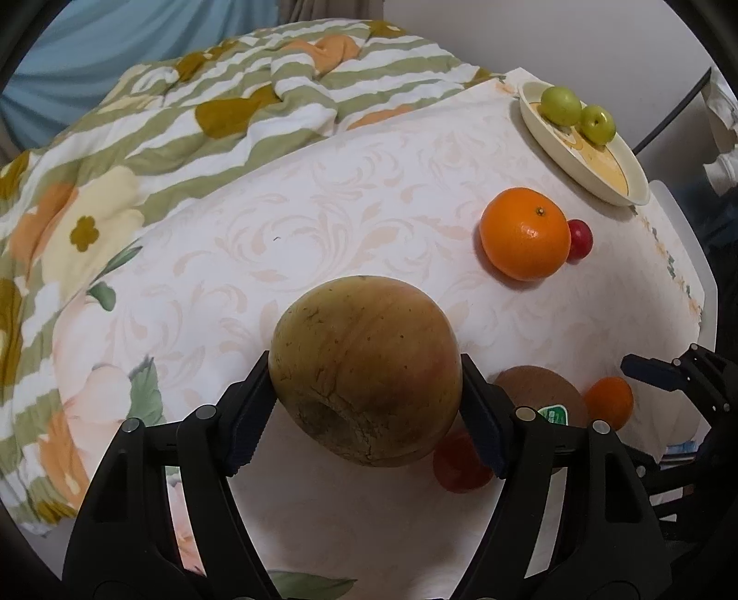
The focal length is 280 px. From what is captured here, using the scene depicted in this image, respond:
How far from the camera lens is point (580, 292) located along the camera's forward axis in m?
0.166

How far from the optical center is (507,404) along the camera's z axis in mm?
78

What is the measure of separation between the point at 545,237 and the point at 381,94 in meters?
0.560

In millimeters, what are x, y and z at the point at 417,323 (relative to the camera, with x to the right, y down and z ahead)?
(14, 11, 78)

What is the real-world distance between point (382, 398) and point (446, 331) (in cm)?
3.0

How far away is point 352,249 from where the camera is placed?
0.161 m

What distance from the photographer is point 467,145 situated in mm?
211

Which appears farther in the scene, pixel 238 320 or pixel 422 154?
pixel 422 154

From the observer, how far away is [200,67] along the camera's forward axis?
559mm

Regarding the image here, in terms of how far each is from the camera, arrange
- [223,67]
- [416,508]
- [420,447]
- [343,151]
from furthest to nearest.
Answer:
1. [223,67]
2. [343,151]
3. [416,508]
4. [420,447]

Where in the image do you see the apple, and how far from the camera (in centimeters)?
(366, 369), 7.0 centimeters

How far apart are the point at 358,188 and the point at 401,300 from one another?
0.390 ft

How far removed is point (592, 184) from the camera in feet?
0.617

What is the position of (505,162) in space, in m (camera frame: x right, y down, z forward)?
(0.119, -0.103, 0.208)

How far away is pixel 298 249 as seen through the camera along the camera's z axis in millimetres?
158

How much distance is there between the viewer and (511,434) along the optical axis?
0.214 feet

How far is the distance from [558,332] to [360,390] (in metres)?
0.151

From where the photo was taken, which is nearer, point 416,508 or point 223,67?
point 416,508
